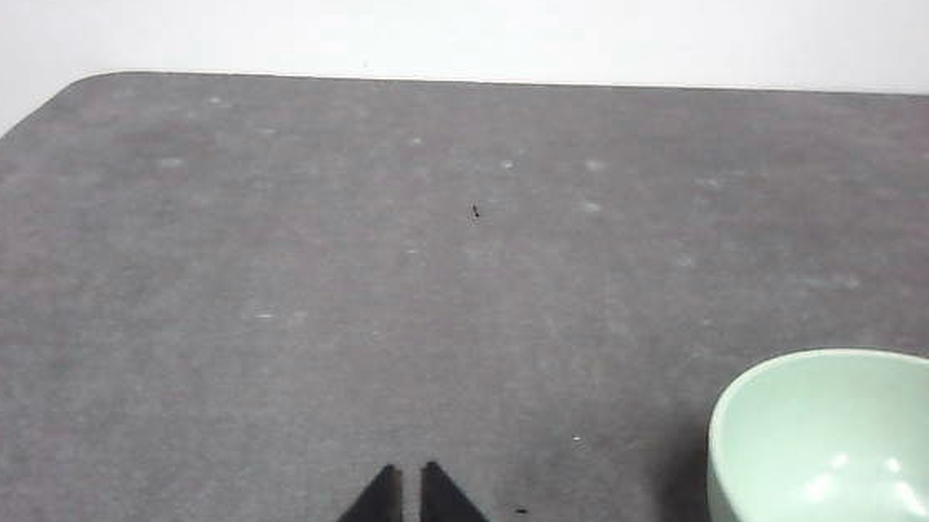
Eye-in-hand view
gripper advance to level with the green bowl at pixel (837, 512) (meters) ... 0.128
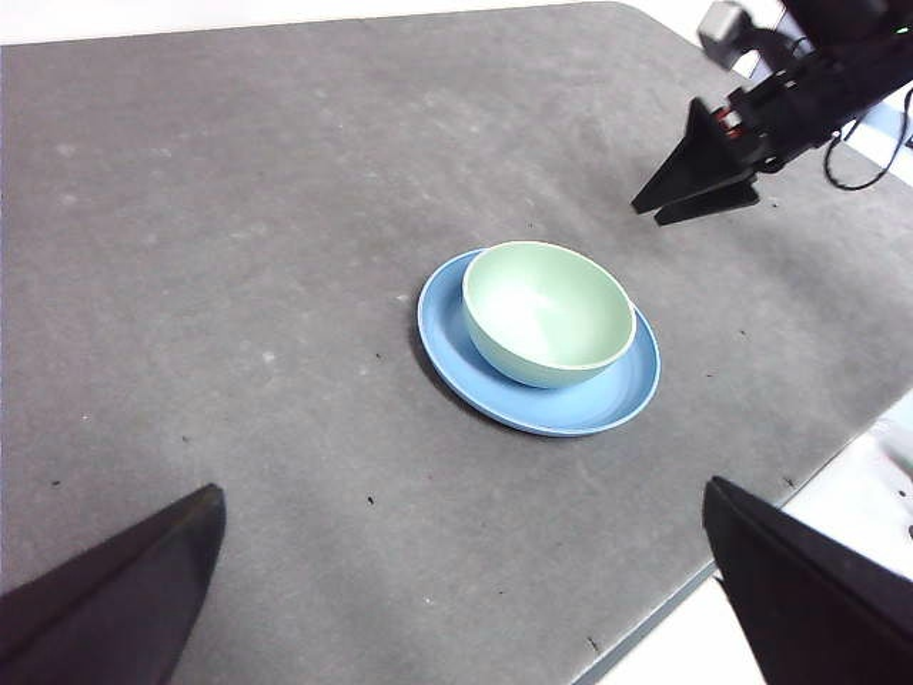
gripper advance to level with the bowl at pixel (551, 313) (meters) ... 0.417
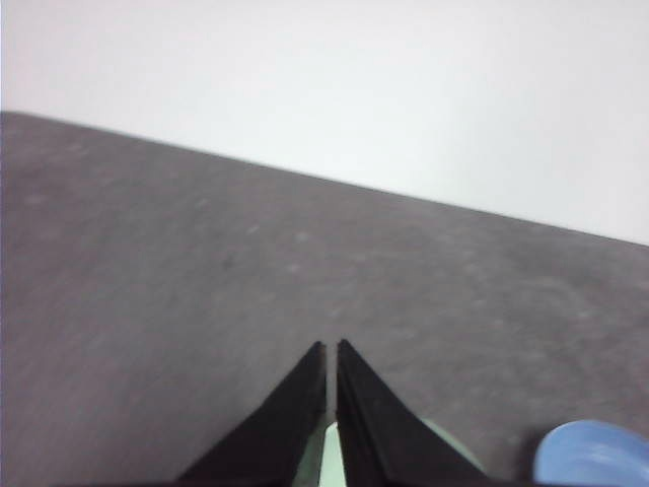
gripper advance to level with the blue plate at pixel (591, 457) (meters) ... 0.222
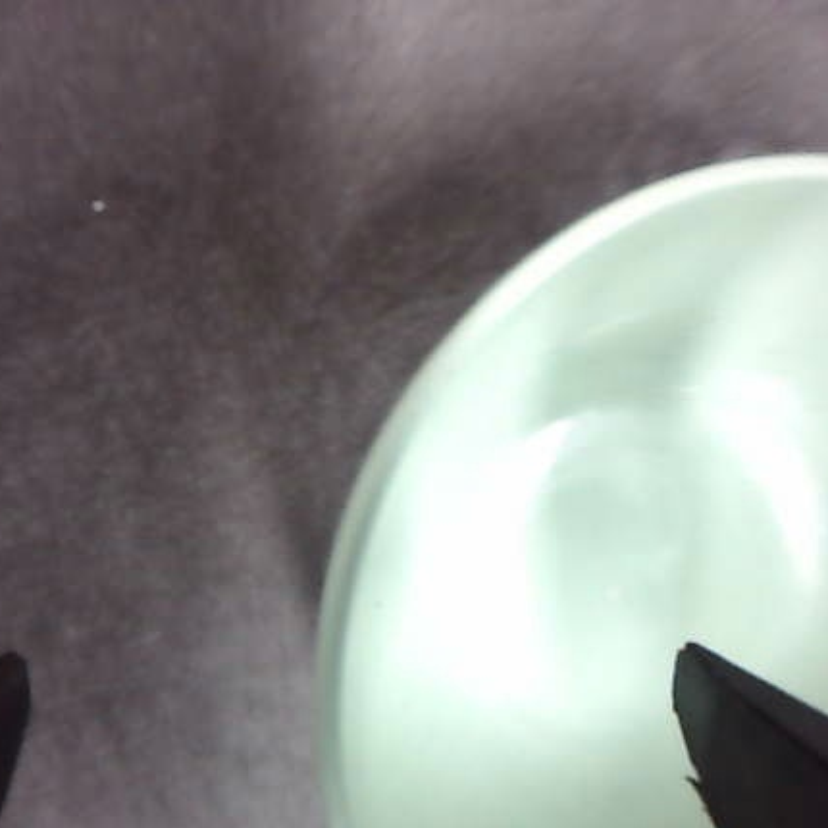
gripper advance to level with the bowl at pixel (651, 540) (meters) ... 0.050
